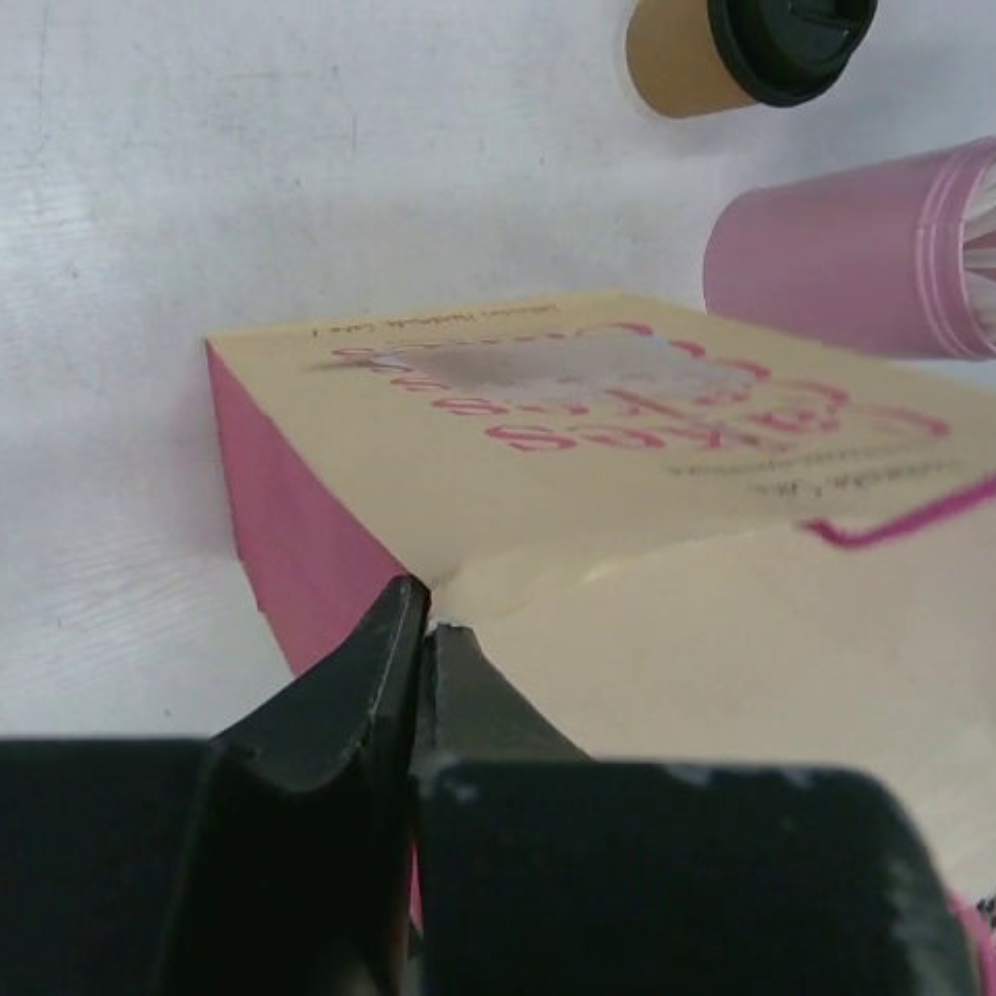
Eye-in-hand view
Question: If the gripper sweeps from the far left of the camera view to the far right, does it pass the black lid @ (785, 50) before or after passing its current position?
Answer: after

Question: Suppose the image is a map with north at the top. Is the black lid @ (785, 50) north of the pink cup @ (845, 260)?
Answer: yes

Question: Which has less clearance from the photo's bottom edge, the pink cup @ (845, 260) or the black lid @ (785, 50)?
Answer: the pink cup

Question: Could the gripper sweep through the whole right half of the photo and hit the pink cup @ (845, 260)?
Answer: yes

